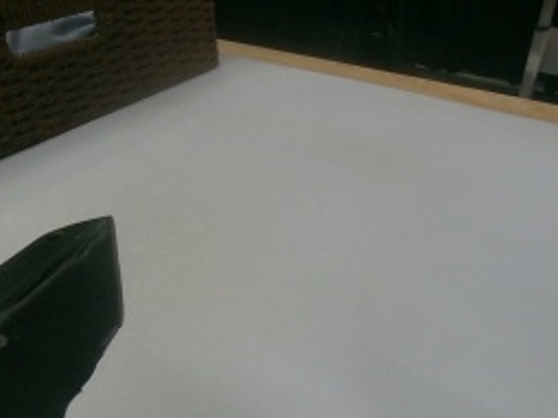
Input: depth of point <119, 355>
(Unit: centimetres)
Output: 22.8 cm
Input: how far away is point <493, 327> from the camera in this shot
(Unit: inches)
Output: 9.0 in
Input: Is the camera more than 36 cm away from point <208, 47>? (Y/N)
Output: Y
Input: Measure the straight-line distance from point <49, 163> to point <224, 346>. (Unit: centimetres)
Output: 24.2 cm
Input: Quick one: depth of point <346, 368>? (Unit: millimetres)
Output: 214 mm
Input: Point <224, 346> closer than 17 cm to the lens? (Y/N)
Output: N
